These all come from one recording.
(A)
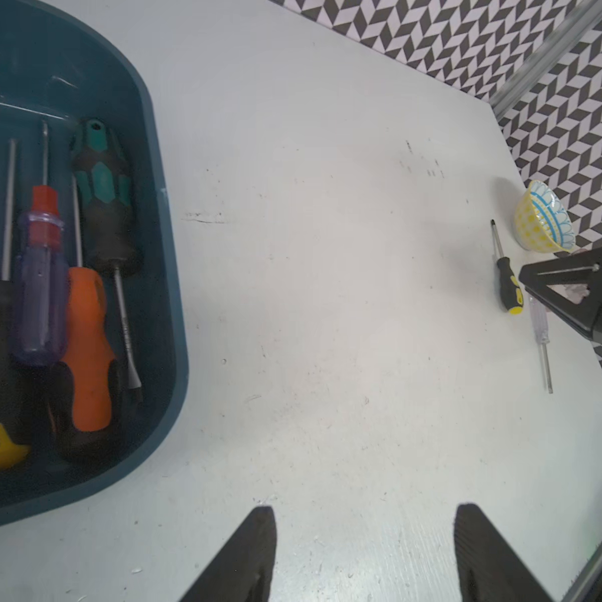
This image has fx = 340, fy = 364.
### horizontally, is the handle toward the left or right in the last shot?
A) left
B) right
A

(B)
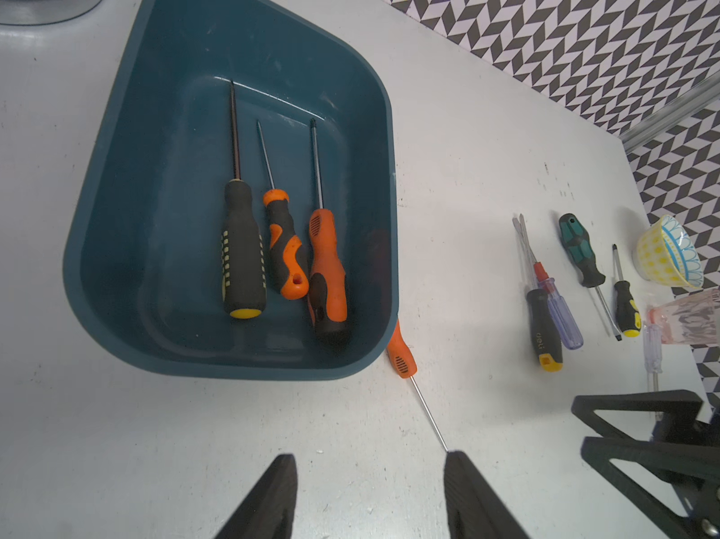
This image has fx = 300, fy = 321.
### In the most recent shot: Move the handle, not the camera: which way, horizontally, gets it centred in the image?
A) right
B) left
A

